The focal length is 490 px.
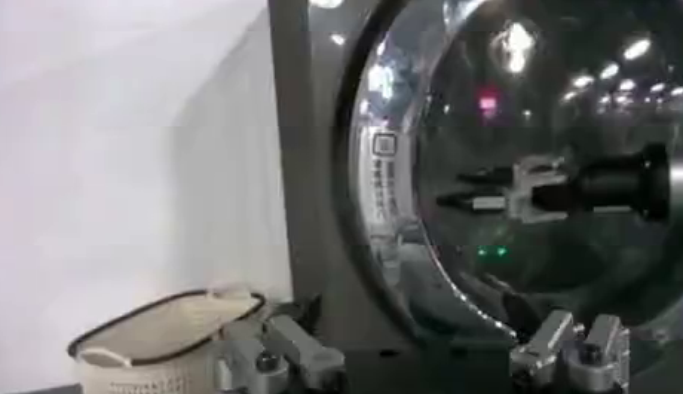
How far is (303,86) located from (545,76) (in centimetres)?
30.7

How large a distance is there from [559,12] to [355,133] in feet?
0.990

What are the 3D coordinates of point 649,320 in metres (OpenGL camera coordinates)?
(0.408, -0.164, -0.608)

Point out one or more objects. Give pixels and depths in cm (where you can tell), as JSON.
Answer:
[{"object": "glass", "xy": [557, 76]}, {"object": "basket", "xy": [156, 391], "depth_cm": 97.3}]

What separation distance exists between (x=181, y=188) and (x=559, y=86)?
1.035 metres

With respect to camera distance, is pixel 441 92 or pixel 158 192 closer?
pixel 441 92

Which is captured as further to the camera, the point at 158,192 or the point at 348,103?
the point at 158,192

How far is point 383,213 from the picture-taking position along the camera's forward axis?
1.774 feet

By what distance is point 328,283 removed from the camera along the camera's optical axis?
0.584m

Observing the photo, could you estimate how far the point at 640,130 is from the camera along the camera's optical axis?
0.603 meters

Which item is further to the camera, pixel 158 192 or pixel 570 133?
pixel 158 192

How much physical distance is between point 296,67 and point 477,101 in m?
0.224

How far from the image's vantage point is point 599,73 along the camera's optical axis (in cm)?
59.8

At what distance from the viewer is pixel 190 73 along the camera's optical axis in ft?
4.314

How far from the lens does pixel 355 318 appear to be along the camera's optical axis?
590 mm

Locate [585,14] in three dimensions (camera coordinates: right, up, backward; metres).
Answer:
(0.306, 0.229, -0.581)

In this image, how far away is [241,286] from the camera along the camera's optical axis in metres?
1.409

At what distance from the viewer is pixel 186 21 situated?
4.232ft
